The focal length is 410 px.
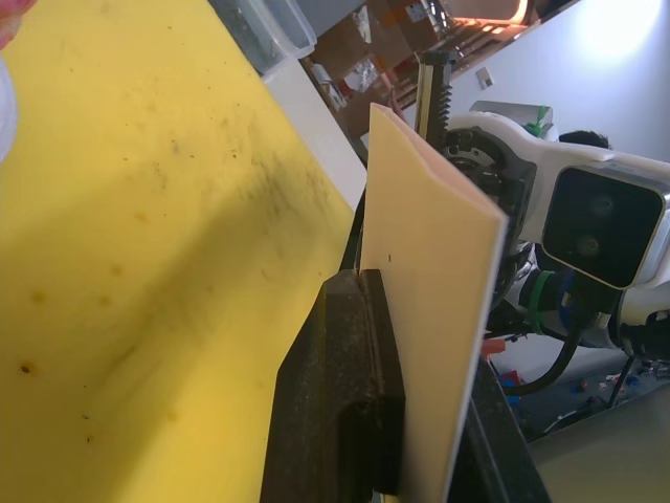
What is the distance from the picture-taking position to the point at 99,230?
0.552 feet

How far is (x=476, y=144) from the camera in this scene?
7.24 inches

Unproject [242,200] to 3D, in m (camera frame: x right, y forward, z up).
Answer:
(-0.059, 0.272, 0.033)

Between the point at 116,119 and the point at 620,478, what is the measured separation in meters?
0.297

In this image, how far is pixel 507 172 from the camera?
0.568ft

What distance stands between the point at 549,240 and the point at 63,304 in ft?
0.629

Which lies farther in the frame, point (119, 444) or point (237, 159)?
point (237, 159)

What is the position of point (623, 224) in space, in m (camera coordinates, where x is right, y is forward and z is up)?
(0.107, 0.150, 0.010)

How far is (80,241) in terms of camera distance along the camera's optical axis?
0.519 feet

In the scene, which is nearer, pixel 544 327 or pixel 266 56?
pixel 544 327

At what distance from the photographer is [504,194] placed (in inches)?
6.67

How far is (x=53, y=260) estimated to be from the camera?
0.146 m

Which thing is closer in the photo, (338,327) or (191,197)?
(338,327)

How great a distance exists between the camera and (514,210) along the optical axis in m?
0.171

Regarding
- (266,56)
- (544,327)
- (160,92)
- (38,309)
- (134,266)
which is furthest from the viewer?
(266,56)

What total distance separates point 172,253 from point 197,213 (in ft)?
0.120

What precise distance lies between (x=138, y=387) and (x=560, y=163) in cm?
18.9

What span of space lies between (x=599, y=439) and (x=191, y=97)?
0.312 m

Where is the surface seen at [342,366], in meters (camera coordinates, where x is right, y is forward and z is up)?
(0.002, 0.062, -0.017)

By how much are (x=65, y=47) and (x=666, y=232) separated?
0.266 m

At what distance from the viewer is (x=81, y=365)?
0.138 m

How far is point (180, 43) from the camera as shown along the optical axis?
293 millimetres

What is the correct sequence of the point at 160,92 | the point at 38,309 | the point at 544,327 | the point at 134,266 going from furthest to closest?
the point at 544,327, the point at 160,92, the point at 134,266, the point at 38,309
